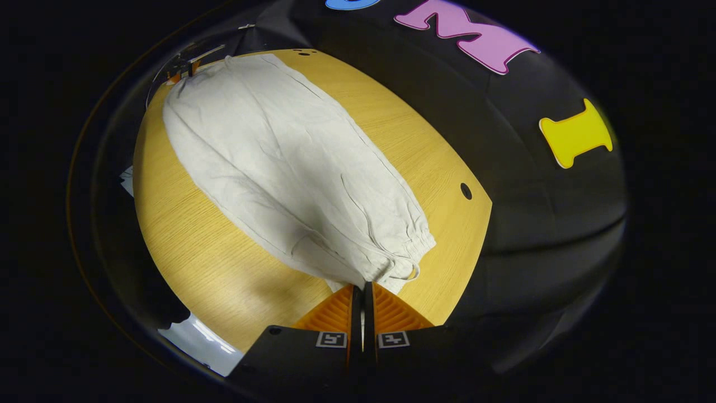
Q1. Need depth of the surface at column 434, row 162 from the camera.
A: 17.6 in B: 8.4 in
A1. A

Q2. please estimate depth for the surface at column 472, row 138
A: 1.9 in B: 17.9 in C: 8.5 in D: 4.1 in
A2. B

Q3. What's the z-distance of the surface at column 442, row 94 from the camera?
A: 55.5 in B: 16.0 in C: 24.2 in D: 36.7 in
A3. B

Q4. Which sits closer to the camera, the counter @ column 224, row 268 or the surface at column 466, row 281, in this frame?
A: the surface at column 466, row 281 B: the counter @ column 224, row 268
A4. B

